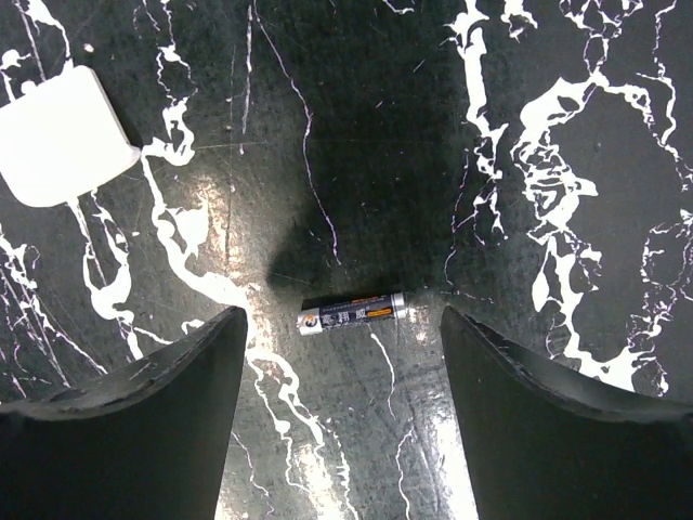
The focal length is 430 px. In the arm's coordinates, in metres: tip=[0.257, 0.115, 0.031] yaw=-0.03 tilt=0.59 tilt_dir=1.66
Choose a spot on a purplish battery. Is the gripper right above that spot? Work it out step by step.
Purplish battery: pixel (314, 320)
Going straight down, the gripper lands at: (349, 303)
Offset right in the image ≈ -0.013 m
Offset up in the image ≈ -0.006 m
Image right, in the arm's axes = (cos(yaw), sin(yaw)) = (cos(-0.03), sin(-0.03)) = (1.000, -0.030)
Image up, in the arm's axes = (-sin(yaw), cos(yaw)) = (0.030, 1.000)
Move = offset right * image right + offset up * image up = -0.013 * (1.000, -0.030) + (-0.006) * (0.030, 1.000) = (-0.013, -0.006) m
Target = tip + move = (0.257, 0.115) + (-0.013, -0.006) = (0.244, 0.109) m
Distance to move = sqrt((-0.013)^2 + (-0.006)^2) = 0.014 m
Lined up (within 0.02 m)? 0.014 < 0.02, so yes
